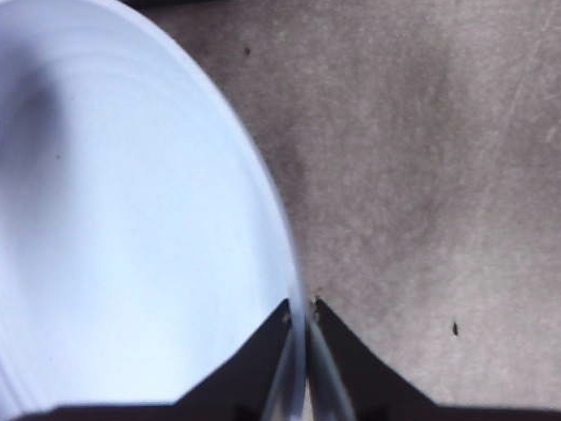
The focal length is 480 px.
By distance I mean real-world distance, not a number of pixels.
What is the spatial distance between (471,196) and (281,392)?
14.3 centimetres

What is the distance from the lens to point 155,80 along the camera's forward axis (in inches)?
6.26

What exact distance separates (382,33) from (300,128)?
0.190ft

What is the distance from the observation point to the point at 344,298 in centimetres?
22.8

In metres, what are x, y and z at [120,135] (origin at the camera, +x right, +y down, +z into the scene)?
(-0.057, -0.027, 0.177)

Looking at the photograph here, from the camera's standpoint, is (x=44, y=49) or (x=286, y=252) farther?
(x=44, y=49)

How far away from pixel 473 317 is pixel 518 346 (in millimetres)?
20

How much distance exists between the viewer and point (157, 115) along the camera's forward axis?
6.46 inches

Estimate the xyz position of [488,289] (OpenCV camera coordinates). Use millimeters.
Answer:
(89, 33, 201)

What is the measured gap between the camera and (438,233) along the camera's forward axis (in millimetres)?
211

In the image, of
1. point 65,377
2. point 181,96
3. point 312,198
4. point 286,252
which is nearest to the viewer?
point 286,252

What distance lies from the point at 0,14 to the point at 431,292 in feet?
0.637

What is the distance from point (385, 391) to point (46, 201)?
0.555 feet

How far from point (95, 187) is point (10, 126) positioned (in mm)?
46

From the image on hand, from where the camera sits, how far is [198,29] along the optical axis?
0.267m

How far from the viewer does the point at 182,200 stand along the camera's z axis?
0.169 meters

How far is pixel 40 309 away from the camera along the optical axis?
0.684 feet

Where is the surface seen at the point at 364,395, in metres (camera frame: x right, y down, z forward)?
(0.014, 0.032, 0.081)

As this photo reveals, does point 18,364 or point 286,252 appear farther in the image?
point 18,364

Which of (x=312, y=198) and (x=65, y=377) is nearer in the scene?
(x=65, y=377)

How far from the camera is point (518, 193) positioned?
0.648ft

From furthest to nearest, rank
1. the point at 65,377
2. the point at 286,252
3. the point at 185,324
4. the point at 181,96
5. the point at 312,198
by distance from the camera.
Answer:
the point at 312,198 → the point at 65,377 → the point at 185,324 → the point at 181,96 → the point at 286,252

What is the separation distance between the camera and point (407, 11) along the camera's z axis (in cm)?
22.0
